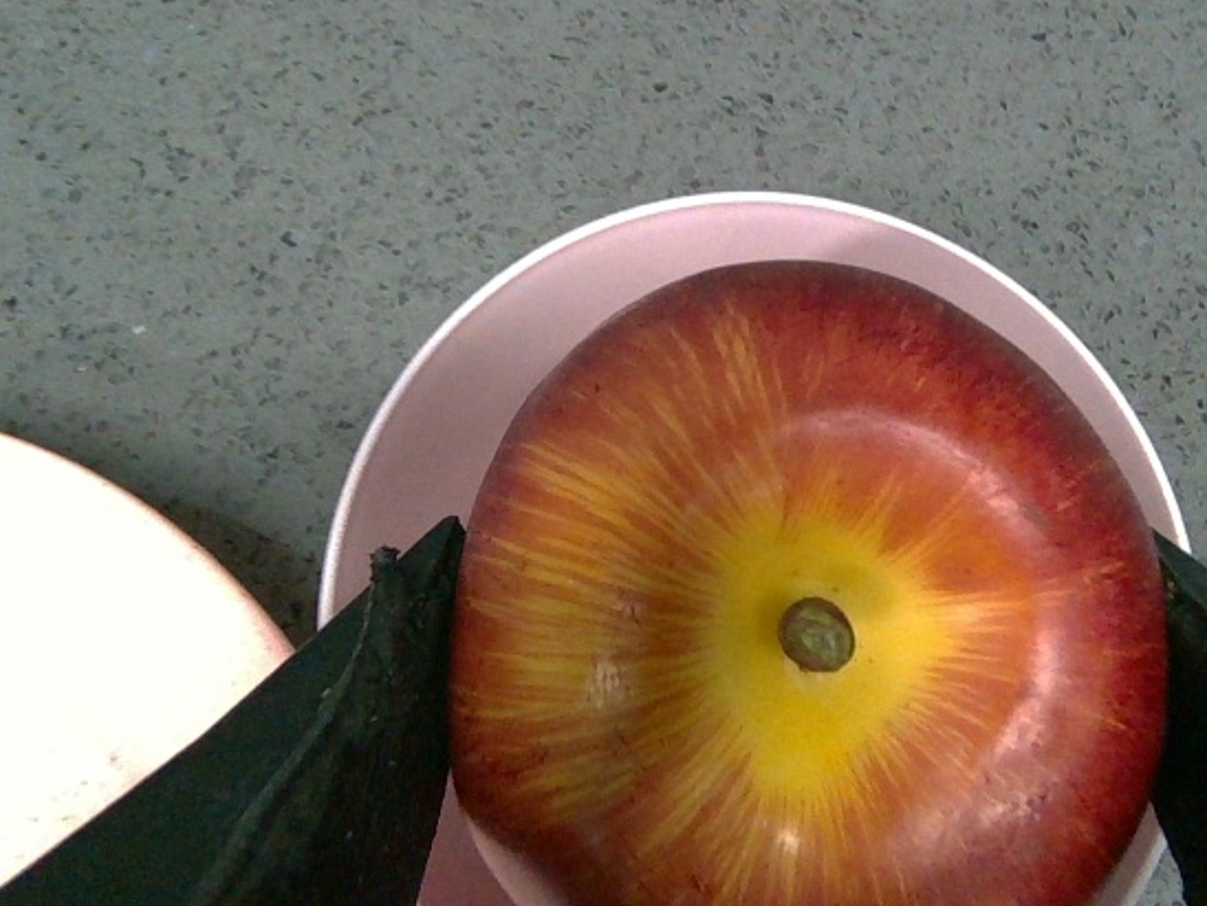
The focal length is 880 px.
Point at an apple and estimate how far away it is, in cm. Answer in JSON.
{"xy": [809, 635], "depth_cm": 7.4}
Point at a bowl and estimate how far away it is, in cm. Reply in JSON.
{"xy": [443, 419], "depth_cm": 12.1}
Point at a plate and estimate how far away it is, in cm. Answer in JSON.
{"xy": [135, 640], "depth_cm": 13.4}
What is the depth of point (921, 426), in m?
0.077
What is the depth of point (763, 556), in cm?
7.6
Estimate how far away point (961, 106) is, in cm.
19.9
